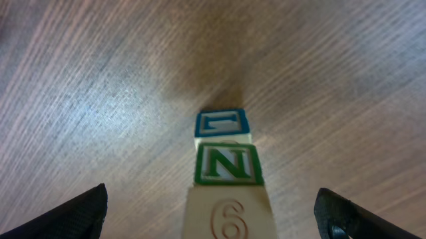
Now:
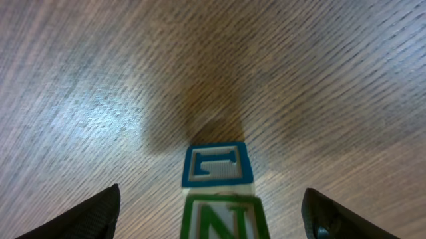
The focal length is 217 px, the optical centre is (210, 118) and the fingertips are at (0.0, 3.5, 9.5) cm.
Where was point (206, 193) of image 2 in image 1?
[213, 142]
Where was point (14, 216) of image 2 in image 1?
[51, 174]
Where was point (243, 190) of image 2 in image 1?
[242, 139]
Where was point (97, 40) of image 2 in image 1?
[128, 23]
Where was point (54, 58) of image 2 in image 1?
[93, 38]
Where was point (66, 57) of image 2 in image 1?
[103, 37]
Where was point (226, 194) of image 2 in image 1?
[229, 142]
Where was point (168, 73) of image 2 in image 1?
[184, 51]
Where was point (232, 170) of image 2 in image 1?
[234, 126]
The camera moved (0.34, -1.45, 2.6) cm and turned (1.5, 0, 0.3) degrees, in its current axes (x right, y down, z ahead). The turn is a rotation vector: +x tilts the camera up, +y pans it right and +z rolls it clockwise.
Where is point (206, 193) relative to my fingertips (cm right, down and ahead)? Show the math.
Same point in image 1: (213, 142)
Lens distortion: small
With the camera's turn undone = (213, 142) rotated by (-1.5, 0, -0.3) degrees = (213, 148)
Disparity in y = 148 - 193 = -45 px
Pixels from centre = 148 - 118 = 30 px
Depth = (focal length * move down - pixels from centre * move ahead) / disparity = (217 * (-1.45) - 30 * 2.6) / (-45) = (-314.65 - 78) / (-45) = -392.65 / (-45) = 8.7 cm
Right of the camera = (x - centre x) * depth / focal length = (206 - 210) * 8.7 / 217 = -0.2 cm
Down from the camera = (y - centre y) * depth / focal length = (193 - 118) * 8.7 / 217 = 3.0 cm
From the fingertips = (right, down, depth) - fingertips = (-0.2, 3.0, 8.7) - (0.0, 3.5, 9.5) = (-0.2, -0.5, -0.8) cm
Would the fingertips close on that exact spot? yes
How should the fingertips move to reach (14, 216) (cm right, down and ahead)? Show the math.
Same point in image 1: (51, 174)
Lens distortion: small
With the camera's turn undone = (51, 174) rotated by (-1.5, 0, -0.3) degrees = (50, 181)
Disparity in x = 50 - 14 = 36 px
Pixels from centre = 50 - 210 = -160 px
Depth = (focal length * move right - pixels from centre * move ahead) / disparity = (217 * 0.34 - (-160) * 2.6) / 36 = (73.78 - (-416)) / 36 = 489.78 / 36 = 13.6 cm
Right of the camera = (x - centre x) * depth / focal length = (14 - 210) * 13.6 / 217 = -12.3 cm
Down from the camera = (y - centre y) * depth / focal length = (216 - 118) * 13.6 / 217 = 6.1 cm
From the fingertips = (right, down, depth) - fingertips = (-12.3, 6.1, 13.6) - (0.0, 3.5, 9.5) = (-12.3, 2.6, 4.1) cm
Would the fingertips close on that exact spot? no
